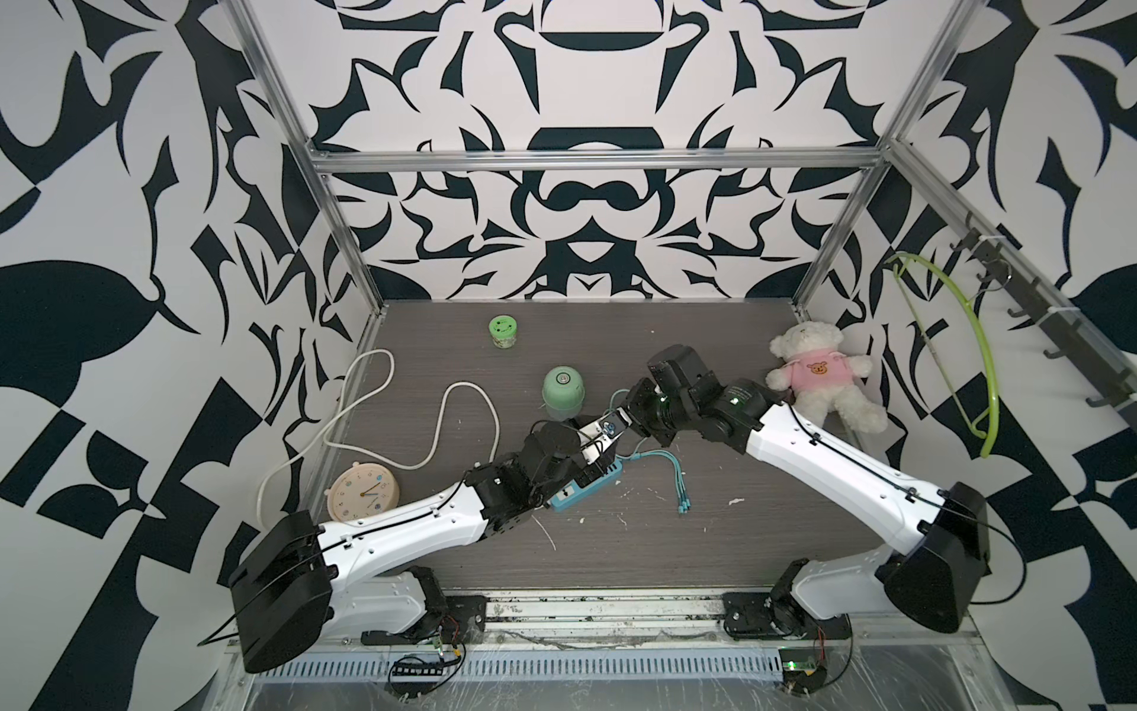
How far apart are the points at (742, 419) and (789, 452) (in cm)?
5.8
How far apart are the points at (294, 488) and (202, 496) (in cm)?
24.3
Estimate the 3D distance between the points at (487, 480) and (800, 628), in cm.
52.4
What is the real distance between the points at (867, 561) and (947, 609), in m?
0.12
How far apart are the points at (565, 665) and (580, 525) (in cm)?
22.0
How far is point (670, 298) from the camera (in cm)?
126.3
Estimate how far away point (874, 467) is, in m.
0.46
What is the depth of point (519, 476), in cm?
59.6
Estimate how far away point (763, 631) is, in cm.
73.8
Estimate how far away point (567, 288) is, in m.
1.24
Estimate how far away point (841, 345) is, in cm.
104.8
